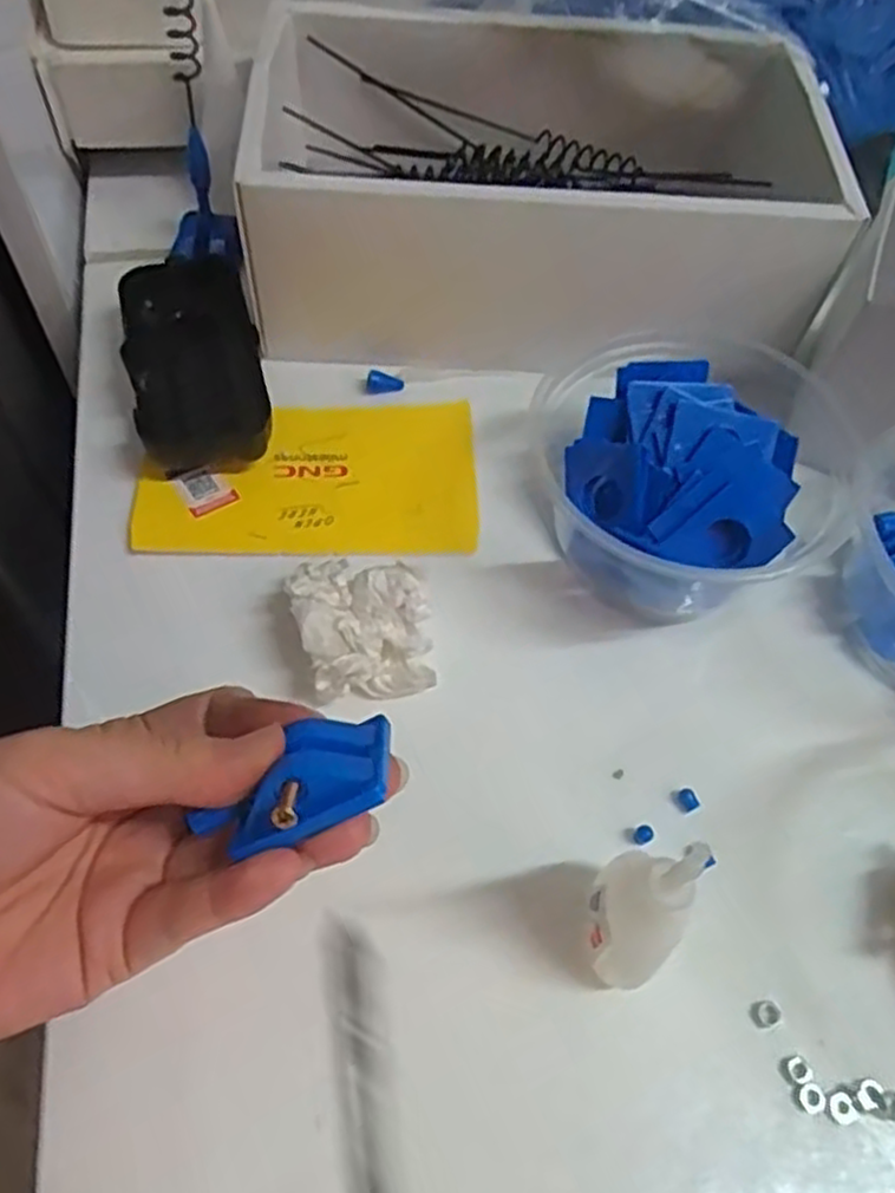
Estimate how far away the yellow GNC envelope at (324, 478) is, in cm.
34.5
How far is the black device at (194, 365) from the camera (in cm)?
35.8
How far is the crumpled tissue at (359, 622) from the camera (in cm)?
30.0
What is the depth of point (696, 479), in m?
0.293
